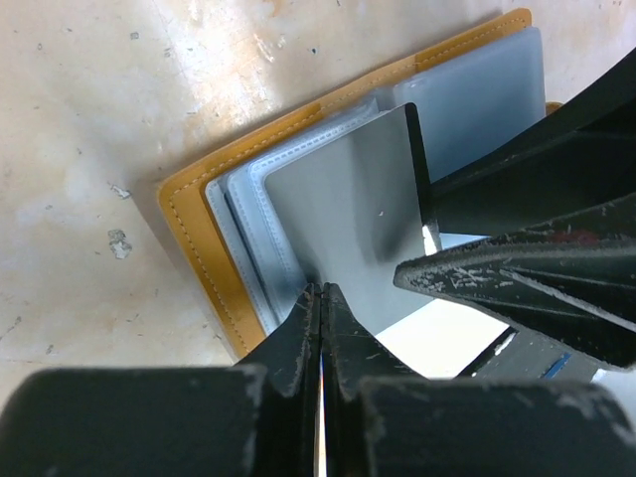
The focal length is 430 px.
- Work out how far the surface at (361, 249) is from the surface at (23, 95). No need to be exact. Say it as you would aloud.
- one hundred five millimetres
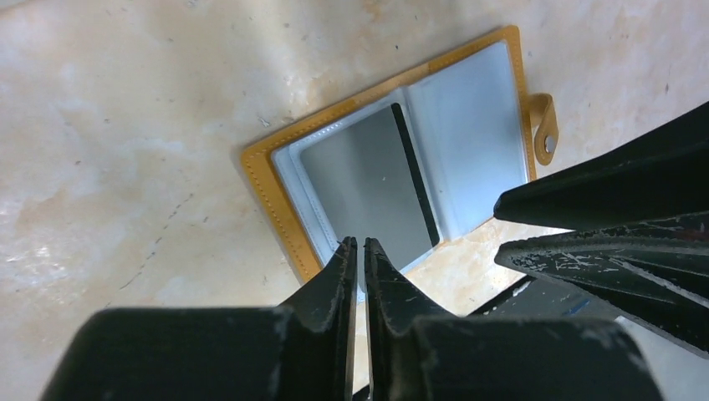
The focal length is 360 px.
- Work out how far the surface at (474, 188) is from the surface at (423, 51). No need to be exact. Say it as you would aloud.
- eighty-two millimetres
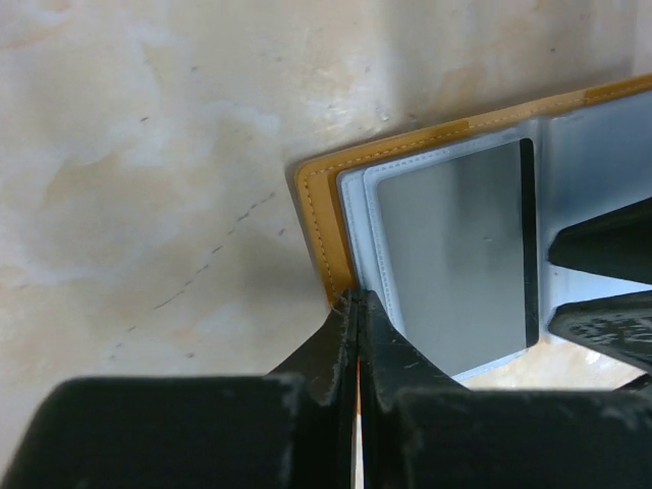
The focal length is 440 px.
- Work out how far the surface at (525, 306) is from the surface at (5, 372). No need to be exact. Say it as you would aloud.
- one hundred seventy millimetres
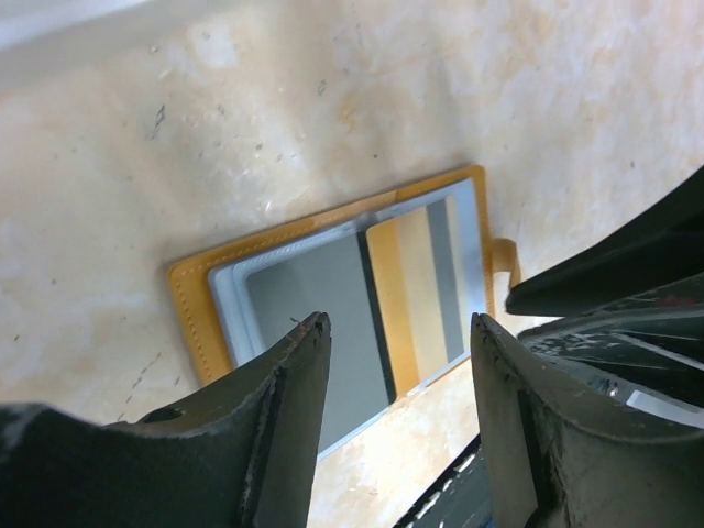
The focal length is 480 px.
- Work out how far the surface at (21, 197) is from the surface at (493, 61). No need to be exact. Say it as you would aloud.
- two hundred eight millimetres
